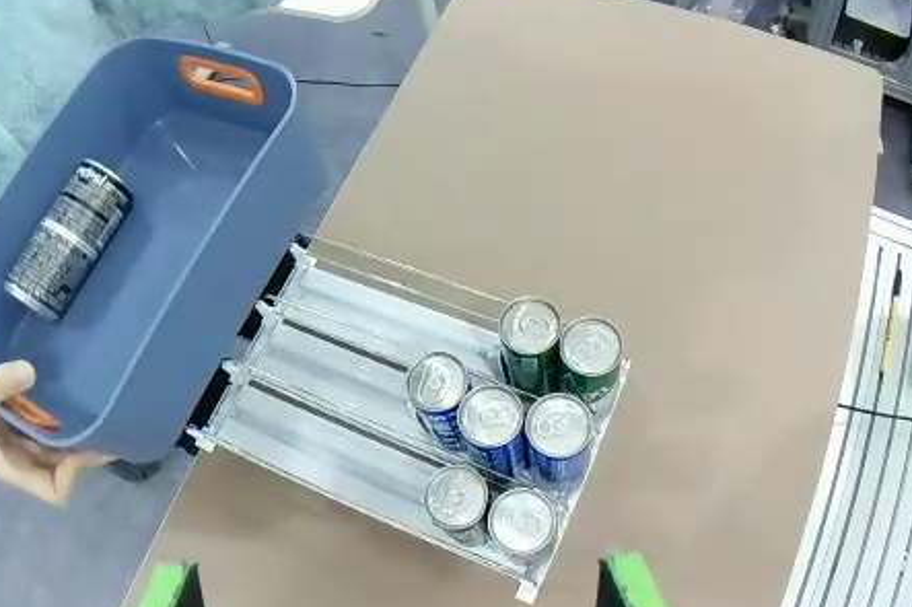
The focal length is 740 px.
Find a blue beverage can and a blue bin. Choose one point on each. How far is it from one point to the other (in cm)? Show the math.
Blue beverage can: at (493, 408), depth ~ 57.2 cm
Blue bin: at (219, 161), depth ~ 62.1 cm
Difference in the image plane ~ 31.1 cm
Depth difference = 62.1 - 57.2 = 4.9 cm
Straight-line distance = sqrt(difference in the image plane**2 + depth difference**2) = sqrt(31.1**2 + 4.9**2) = 31.5 cm
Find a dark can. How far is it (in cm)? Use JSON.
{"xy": [73, 237], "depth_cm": 55.2}
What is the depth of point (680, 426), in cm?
67.7
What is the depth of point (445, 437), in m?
0.639
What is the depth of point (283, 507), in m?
0.720
